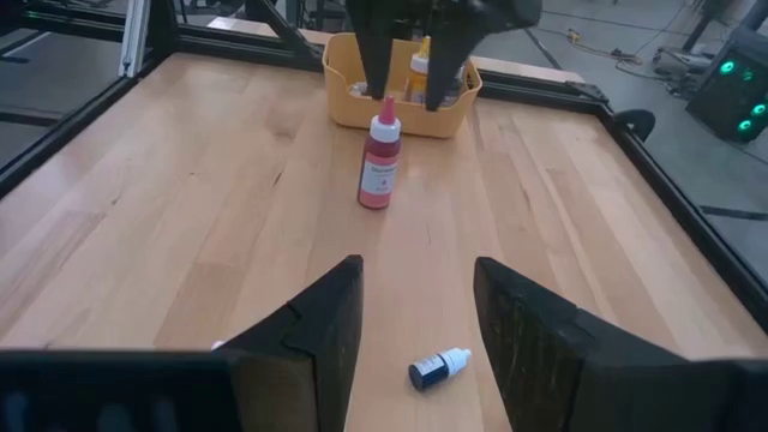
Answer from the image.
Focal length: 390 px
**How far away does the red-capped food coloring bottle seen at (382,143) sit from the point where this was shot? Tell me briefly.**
About 361 mm from the camera.

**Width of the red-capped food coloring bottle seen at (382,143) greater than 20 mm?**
Yes.

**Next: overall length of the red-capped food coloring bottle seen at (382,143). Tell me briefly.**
I'd guess 115 mm.

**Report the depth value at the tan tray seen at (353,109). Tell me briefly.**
About 493 mm from the camera.

